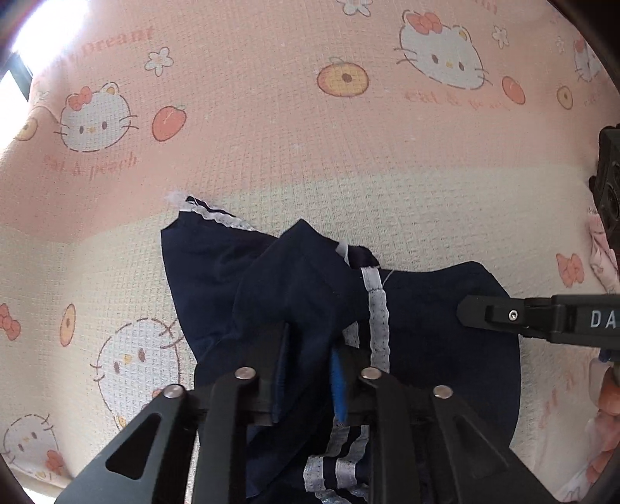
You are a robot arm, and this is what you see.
For the point at x=365, y=176 versus the point at x=288, y=127, closer to the camera is the point at x=365, y=176.
Judging by eye, the point at x=279, y=189 is 210 millimeters from the camera.
In camera coordinates, the point at x=150, y=373 has a depth of 155 millimeters.
